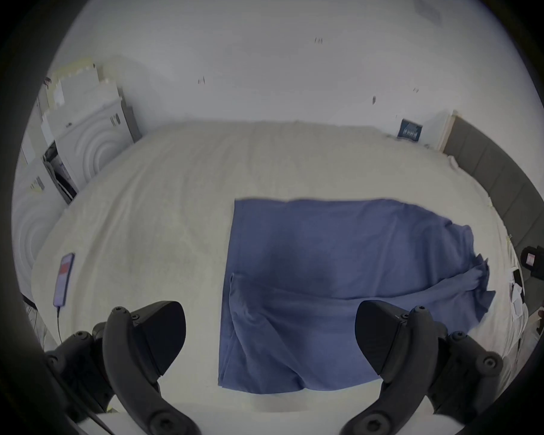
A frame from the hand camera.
> The spot at pixel 378,174 is how far from the camera (centimetres)?
44.4
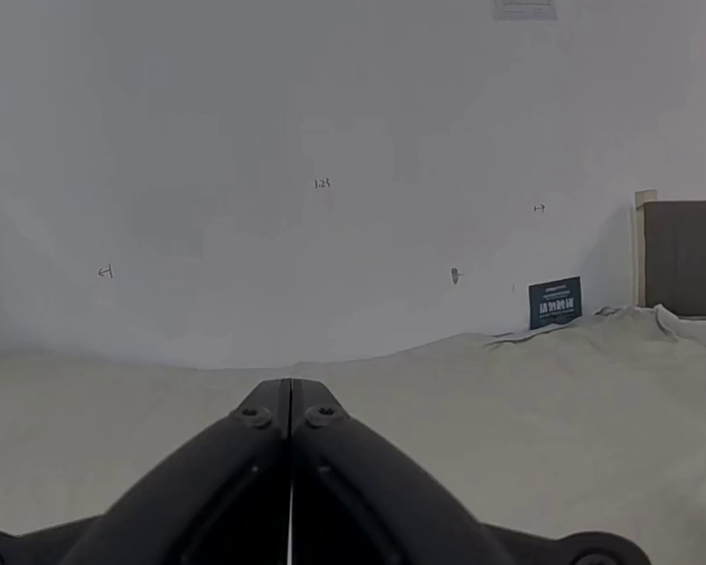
> The spot at pixel 29,469 is how far from the camera (centimetres)?
56.6
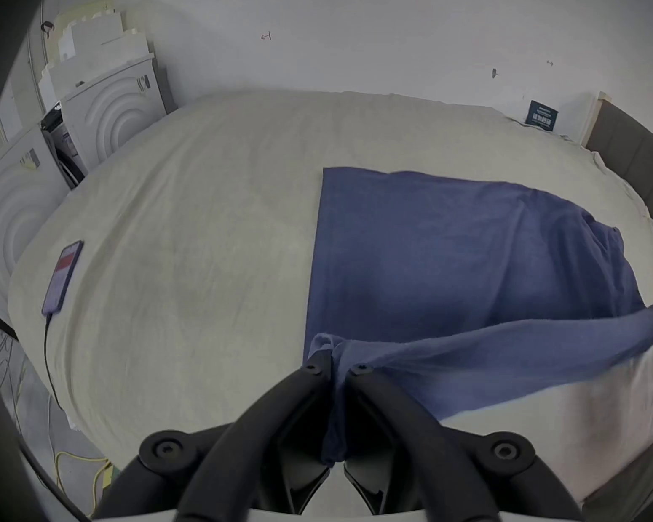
> The spot at pixel 268,75 is how far from the camera (centimetres)?
85.0
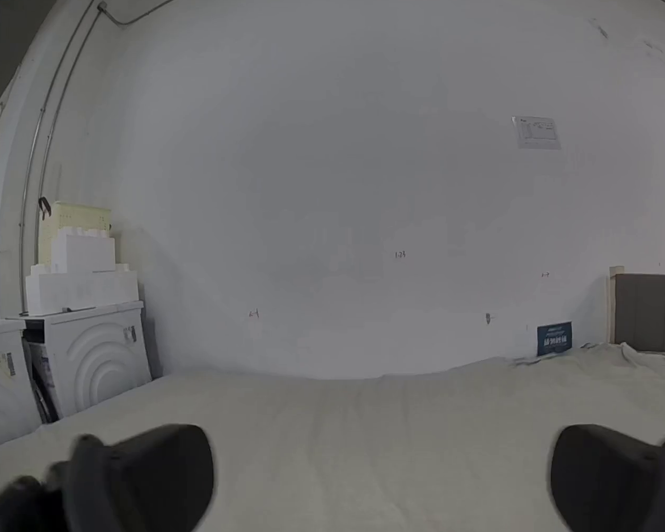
> The spot at pixel 172,140 is how far from the camera (centimetres)?
141.8
